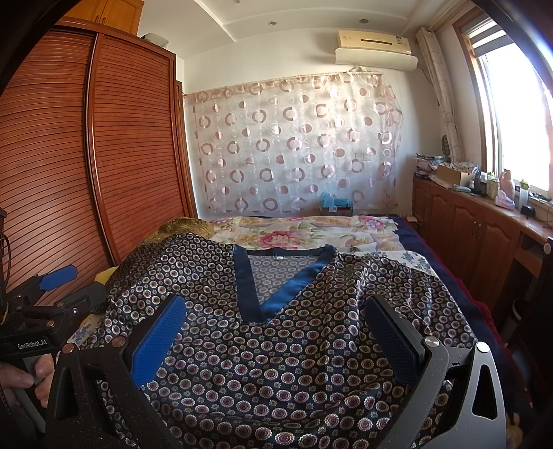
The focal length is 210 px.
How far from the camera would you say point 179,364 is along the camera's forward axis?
8.41 inches

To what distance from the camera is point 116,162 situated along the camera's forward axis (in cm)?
76.7

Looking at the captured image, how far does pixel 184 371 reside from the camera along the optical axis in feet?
0.671

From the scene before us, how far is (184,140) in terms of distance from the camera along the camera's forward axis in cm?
200.4

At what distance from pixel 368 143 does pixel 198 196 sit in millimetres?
1893

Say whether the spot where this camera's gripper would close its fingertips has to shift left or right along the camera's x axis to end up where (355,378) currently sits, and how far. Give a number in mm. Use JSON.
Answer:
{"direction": "right", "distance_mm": 86}

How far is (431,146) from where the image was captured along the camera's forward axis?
164.8cm

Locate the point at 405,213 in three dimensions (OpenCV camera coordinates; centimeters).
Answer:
(138.1, -23.2, 195.8)

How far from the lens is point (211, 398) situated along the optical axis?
0.173m

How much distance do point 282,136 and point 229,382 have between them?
207.0 centimetres

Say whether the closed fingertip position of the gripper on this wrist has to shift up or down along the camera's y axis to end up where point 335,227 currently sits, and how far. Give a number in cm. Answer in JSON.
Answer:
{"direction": "up", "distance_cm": 8.9}

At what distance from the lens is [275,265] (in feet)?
1.430

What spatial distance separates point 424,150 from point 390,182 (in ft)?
1.852

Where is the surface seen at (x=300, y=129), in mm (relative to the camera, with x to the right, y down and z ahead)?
(242, -1026, 1869)

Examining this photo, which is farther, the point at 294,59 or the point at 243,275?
the point at 294,59

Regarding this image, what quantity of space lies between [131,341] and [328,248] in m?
0.419

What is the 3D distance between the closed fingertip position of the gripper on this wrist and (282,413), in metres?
0.141

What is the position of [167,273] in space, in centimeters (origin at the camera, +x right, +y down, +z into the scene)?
(-20.3, 7.2, 36.0)

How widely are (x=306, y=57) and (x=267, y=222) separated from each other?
68.54 inches

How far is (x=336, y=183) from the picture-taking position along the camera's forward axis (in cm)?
199.6

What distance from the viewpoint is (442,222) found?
1.342 m

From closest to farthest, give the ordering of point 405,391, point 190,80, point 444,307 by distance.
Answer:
point 405,391 < point 444,307 < point 190,80

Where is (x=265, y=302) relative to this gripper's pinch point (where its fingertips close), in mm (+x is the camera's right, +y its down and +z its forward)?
(-16, 70, 198)

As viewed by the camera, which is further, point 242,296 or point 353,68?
point 353,68

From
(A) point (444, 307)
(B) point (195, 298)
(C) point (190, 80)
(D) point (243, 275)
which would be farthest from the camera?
(C) point (190, 80)

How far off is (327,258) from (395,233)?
36.38 inches

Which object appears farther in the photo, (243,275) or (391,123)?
(391,123)
